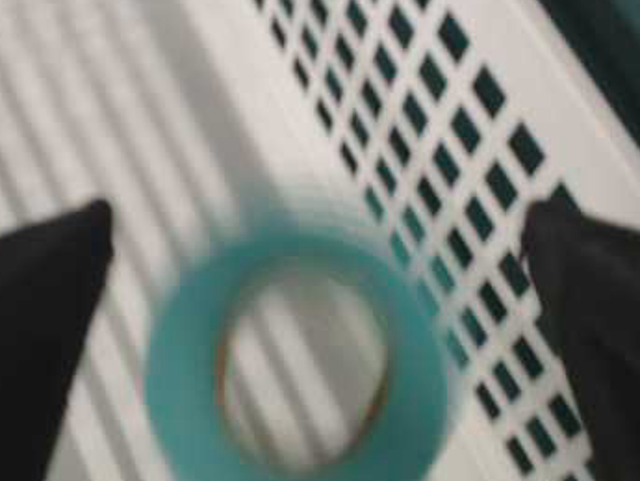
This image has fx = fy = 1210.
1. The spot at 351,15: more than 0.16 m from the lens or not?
Yes
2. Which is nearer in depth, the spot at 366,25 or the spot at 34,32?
The spot at 366,25 is closer to the camera.
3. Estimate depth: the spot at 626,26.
Looks like 0.385 m.
